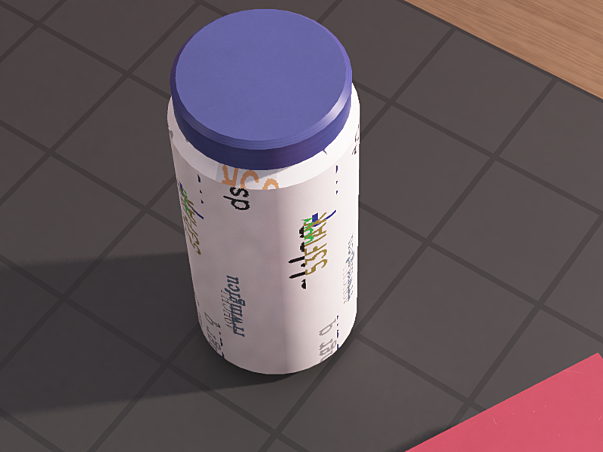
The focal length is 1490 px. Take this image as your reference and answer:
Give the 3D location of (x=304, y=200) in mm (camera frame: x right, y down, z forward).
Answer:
(1, -9, 490)

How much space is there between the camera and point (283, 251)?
1.676 ft

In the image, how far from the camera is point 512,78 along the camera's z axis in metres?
0.671

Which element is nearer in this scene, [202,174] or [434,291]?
[202,174]

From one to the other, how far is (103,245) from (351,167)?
16.1 centimetres

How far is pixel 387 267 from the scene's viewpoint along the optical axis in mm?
616

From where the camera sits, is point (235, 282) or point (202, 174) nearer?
point (202, 174)

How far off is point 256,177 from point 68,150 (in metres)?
0.197

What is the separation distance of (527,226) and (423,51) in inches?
4.11

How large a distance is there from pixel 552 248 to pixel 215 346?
0.147 m

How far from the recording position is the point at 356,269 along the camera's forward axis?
0.568 metres

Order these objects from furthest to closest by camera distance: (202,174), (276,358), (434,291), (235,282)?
(434,291) → (276,358) → (235,282) → (202,174)

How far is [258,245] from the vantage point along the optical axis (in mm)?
507

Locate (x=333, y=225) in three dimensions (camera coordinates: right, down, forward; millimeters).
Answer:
(11, 0, 514)

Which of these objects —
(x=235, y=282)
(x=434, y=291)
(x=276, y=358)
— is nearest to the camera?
(x=235, y=282)

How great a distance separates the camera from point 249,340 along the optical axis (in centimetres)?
56.3

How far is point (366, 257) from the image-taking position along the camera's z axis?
619 mm

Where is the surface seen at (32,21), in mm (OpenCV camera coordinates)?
(-126, -96, 697)

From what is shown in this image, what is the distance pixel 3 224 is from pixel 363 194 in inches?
6.05

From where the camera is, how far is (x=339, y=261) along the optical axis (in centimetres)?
53.7

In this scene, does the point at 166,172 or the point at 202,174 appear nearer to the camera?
the point at 202,174

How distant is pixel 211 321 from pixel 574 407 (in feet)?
0.460

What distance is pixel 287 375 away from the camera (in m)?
0.589
